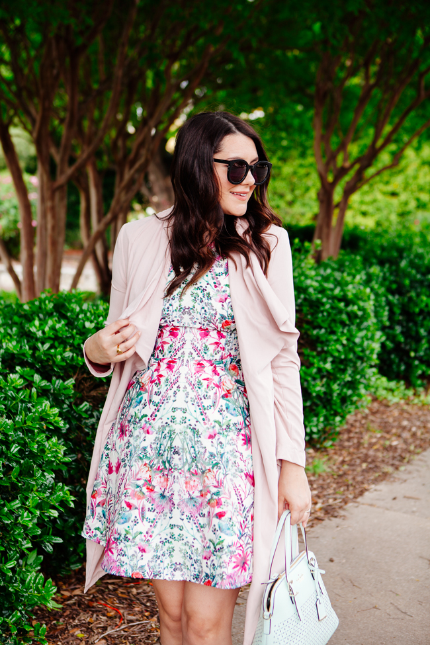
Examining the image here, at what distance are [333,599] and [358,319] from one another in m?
2.35

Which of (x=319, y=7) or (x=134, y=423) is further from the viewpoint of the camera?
(x=319, y=7)

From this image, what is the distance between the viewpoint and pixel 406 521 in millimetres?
3646

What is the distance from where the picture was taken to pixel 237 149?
1.91 meters

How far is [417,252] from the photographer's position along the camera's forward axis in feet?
20.7

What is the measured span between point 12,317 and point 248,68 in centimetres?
730

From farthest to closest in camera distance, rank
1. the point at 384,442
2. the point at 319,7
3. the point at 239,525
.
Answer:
the point at 319,7 → the point at 384,442 → the point at 239,525

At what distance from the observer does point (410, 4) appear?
629 cm

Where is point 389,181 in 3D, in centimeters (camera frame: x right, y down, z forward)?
(578, -465, 1830)

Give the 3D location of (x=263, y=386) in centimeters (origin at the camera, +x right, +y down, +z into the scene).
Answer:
(16, 21, 180)

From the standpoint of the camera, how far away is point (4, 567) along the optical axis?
6.72 feet

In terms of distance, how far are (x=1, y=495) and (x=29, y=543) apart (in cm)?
22

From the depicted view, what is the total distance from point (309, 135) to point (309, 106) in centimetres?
133

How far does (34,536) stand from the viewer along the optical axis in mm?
2414

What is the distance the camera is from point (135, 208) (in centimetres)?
1902

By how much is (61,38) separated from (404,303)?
480cm

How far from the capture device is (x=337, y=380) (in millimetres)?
4480

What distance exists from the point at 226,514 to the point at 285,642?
1.35ft

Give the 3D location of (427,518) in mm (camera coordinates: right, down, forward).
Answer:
(1413, 1309, 3693)

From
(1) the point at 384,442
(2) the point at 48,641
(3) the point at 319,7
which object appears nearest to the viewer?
(2) the point at 48,641

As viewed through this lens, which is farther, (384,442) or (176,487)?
(384,442)

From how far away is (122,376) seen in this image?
199 cm

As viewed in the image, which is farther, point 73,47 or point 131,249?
point 73,47
